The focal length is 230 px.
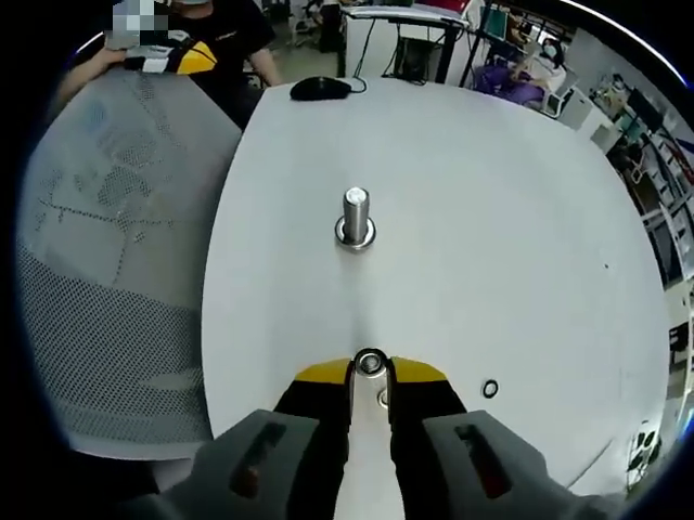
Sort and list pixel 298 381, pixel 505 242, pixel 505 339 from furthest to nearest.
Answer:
pixel 505 242, pixel 505 339, pixel 298 381

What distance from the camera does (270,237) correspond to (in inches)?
8.69

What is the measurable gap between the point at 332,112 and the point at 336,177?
160mm

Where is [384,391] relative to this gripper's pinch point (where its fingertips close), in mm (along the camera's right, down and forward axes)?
(8, 55, 40)

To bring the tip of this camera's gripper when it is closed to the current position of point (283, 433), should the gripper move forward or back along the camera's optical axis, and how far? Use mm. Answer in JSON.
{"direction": "back", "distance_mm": 77}

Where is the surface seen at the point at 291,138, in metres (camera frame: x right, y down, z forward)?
(-0.101, -0.176, 0.288)

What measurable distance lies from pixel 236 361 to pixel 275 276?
8.9cm

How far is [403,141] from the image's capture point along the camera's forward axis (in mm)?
289

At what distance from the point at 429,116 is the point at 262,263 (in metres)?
0.349

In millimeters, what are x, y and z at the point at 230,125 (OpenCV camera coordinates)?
(-210, -216, 277)

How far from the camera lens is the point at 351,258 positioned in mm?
215

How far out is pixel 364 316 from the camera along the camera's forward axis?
0.634 ft

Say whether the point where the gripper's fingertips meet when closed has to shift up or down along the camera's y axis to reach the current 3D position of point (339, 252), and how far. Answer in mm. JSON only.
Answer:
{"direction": "up", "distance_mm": 62}

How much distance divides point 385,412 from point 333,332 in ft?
0.276

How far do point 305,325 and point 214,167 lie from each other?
0.857 ft

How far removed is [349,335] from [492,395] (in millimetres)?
153

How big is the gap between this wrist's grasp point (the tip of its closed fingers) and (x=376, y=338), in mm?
60

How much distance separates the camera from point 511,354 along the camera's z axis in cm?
18.0

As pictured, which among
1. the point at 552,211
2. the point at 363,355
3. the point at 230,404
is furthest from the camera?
the point at 552,211

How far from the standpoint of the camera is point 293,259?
212 millimetres

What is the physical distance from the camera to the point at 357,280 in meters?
0.206

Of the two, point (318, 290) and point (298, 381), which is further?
point (318, 290)

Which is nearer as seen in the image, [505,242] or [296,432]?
[296,432]

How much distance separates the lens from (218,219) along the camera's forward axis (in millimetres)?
229

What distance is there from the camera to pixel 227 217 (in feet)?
0.755

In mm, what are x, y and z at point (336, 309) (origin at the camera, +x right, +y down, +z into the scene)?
(-21, 43, 195)

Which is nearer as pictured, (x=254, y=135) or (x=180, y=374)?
(x=180, y=374)
